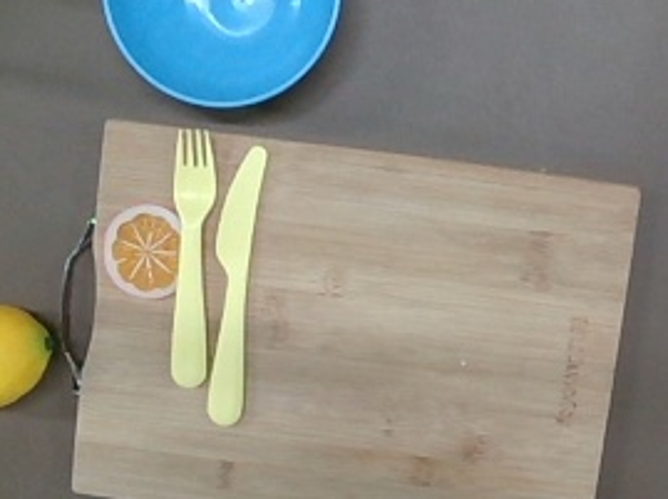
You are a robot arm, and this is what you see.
* **the orange near (142, 237) physical width:** 1.8 in
* **the wooden cutting board depth estimate:** 23.1 in
* **dist the orange near (142, 237) to the pale yellow knife near (234, 234):** 2.3 in
